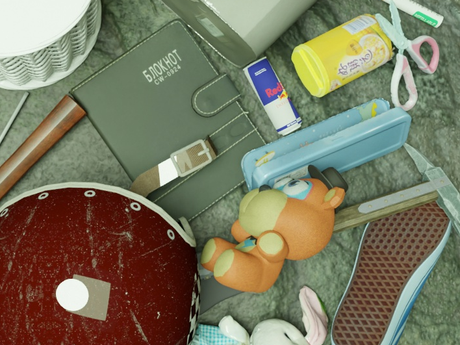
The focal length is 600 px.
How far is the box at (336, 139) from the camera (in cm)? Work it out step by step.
Opposite edges: (245, 183), (408, 114)
Real span ≈ 21.2 cm
Span in the image = √((408 - 245)² + (183 - 114)²) = 177 px
Distance = focal length × real span / span in the image = 600 × 21.2 / 177 = 71.9 cm
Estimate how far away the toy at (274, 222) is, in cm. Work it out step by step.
Opposite edges: (212, 274), (343, 178)
Real span ≈ 17.1 cm
Span in the image = √((343 - 212)² + (274 - 178)²) = 162 px
Distance = focal length × real span / span in the image = 600 × 17.1 / 162 = 63.3 cm
